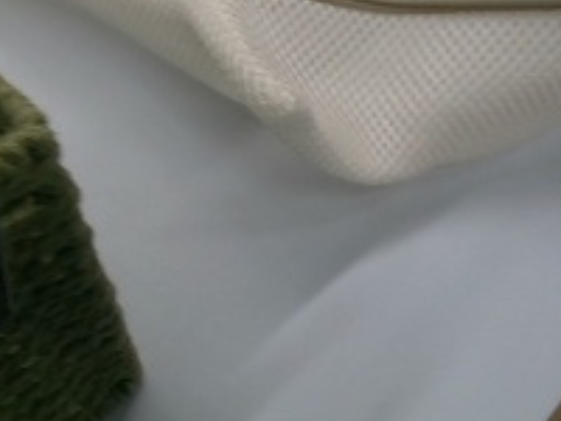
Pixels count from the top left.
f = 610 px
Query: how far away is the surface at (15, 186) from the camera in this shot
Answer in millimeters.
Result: ~117 mm
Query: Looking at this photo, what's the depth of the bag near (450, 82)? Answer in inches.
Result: ~9.2 in
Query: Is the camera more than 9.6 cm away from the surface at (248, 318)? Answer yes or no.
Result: yes
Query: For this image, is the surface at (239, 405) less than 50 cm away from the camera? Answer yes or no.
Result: yes
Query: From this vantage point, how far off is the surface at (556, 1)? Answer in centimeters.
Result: ~21.9 cm
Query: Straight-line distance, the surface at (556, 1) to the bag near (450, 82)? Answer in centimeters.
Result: ~4.5 cm
